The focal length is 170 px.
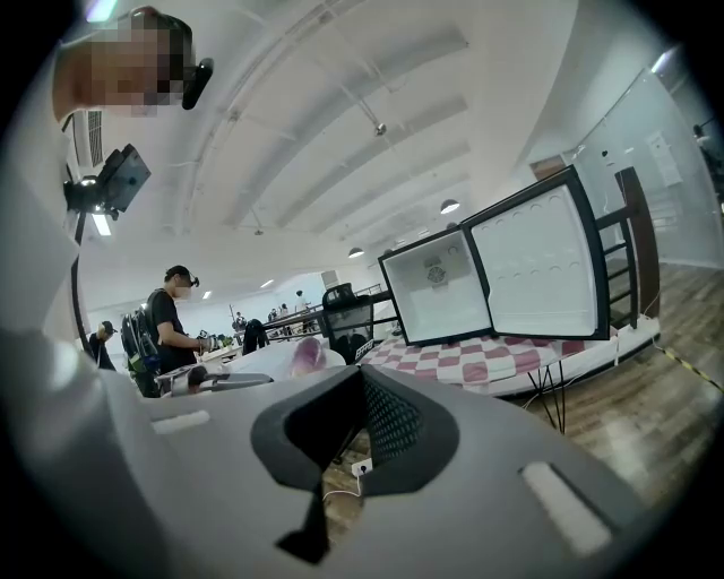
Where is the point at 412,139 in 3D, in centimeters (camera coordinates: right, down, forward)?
(104.3, -308.8, 286.2)

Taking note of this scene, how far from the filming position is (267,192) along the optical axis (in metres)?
3.196

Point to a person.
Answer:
(173, 322)

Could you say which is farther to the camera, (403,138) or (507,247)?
(403,138)

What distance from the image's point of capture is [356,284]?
5932 millimetres

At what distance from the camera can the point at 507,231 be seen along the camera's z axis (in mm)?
453

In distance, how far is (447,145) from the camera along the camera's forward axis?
121.82 inches

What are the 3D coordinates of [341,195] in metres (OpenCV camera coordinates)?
(-0.574, -2.444, 4.223)

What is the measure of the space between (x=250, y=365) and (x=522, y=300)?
1839 mm

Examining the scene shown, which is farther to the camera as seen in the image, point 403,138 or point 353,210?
point 353,210

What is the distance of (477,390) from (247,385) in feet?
2.100

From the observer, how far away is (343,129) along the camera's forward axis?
238.0cm

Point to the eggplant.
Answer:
(304, 355)

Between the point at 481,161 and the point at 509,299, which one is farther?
the point at 481,161

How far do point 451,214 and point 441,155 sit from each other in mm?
1946

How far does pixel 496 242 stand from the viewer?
1.644 feet

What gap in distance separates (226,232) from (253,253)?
0.935 metres

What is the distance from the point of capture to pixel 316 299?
18.089 ft

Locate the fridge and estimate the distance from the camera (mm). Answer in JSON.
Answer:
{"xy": [434, 290], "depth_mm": 927}

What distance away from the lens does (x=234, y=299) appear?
14.364ft
